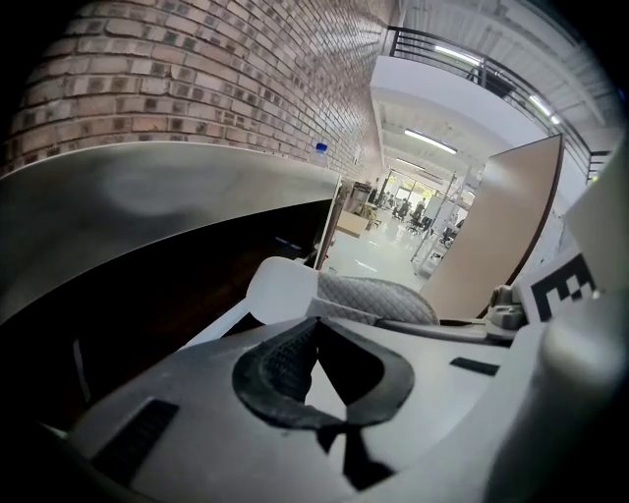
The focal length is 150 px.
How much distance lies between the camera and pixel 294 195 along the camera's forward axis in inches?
9.98

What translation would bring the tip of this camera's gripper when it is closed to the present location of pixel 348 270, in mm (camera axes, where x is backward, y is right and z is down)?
(-1852, 425, 246)

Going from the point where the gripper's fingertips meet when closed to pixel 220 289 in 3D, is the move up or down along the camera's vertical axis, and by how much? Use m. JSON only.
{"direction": "down", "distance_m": 0.048}

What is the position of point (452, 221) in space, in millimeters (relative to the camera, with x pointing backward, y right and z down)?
(-1932, 2264, -450)

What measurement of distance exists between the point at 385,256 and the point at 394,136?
3.57 meters

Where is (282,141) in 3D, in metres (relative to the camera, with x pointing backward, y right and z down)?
(-0.789, -0.208, -0.660)

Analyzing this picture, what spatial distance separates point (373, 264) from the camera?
2282mm

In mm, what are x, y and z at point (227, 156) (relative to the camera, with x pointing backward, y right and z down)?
(-117, -86, -89)

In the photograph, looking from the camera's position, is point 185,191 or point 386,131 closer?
point 185,191

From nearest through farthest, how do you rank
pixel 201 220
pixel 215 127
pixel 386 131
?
1. pixel 201 220
2. pixel 215 127
3. pixel 386 131

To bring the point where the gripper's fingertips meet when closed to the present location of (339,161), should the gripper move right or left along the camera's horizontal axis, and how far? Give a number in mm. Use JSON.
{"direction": "right", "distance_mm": 289}

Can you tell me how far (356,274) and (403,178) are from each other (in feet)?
13.35

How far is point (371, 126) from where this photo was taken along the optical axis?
92.08 inches

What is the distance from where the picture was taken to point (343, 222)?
4.201 ft

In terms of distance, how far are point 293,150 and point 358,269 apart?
167.2 centimetres

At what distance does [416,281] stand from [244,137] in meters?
2.78

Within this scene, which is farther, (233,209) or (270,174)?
(270,174)

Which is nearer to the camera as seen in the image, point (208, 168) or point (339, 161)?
point (208, 168)

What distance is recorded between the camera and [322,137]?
1.14 metres

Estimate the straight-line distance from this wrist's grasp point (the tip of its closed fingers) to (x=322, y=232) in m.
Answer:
0.44

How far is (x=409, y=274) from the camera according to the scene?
2304 millimetres

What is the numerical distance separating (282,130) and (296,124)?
0.15 metres

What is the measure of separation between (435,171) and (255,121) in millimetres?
5406

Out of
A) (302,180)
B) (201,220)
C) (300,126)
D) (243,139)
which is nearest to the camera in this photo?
(201,220)

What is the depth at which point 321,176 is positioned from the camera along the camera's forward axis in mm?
323

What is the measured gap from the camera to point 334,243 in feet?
8.31

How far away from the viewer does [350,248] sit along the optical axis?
2.55 m
